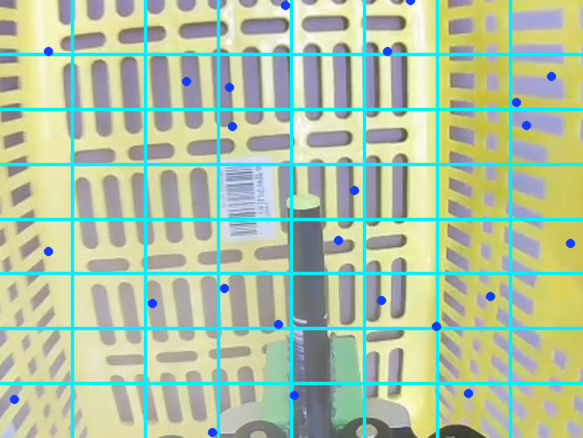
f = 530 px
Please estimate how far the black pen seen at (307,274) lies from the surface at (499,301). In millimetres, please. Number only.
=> 119
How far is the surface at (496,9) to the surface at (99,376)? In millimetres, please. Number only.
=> 258
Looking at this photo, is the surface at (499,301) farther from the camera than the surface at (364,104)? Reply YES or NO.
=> NO
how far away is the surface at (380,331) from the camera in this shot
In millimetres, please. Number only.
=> 277
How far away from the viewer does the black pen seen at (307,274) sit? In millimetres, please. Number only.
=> 128
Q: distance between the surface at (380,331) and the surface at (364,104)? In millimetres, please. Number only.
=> 120
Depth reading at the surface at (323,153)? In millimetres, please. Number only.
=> 244
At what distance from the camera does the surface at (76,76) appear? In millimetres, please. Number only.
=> 221
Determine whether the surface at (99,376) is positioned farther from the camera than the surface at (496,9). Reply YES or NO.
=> YES
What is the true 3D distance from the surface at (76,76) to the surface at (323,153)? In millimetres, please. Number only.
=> 121
